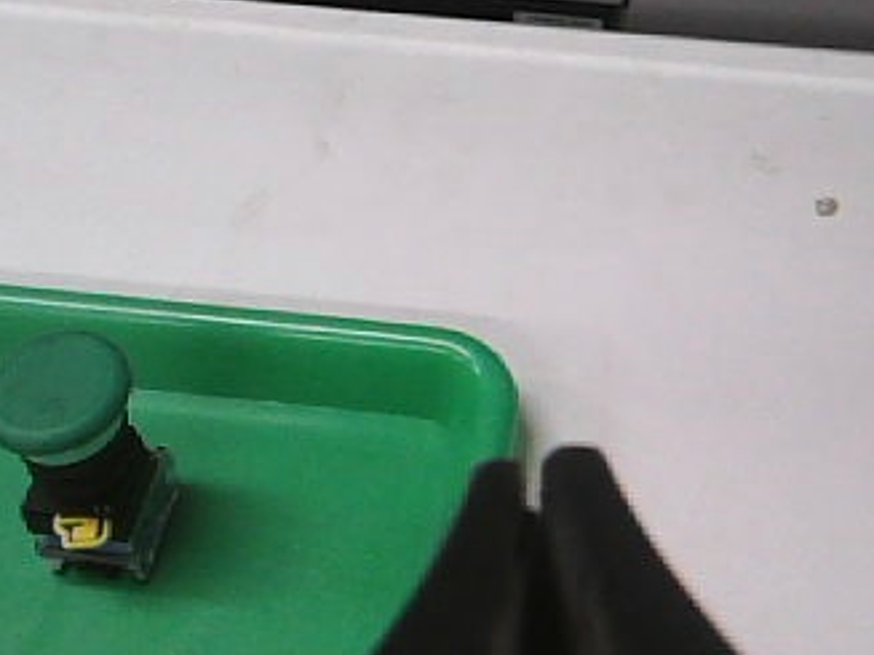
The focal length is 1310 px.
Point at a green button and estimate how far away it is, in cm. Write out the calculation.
Position in the image: (57, 394)
Edge pixels: (56, 335), (56, 463)
Span in pixels = 463 - 335 = 128 px
Physical span ≈ 3.6 cm
Distance = focal length · physical span / span in pixels = 1310 · 3.6 / 128 = 36.8 cm
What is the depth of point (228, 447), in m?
0.428
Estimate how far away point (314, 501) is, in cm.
41.4
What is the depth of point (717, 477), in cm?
42.2
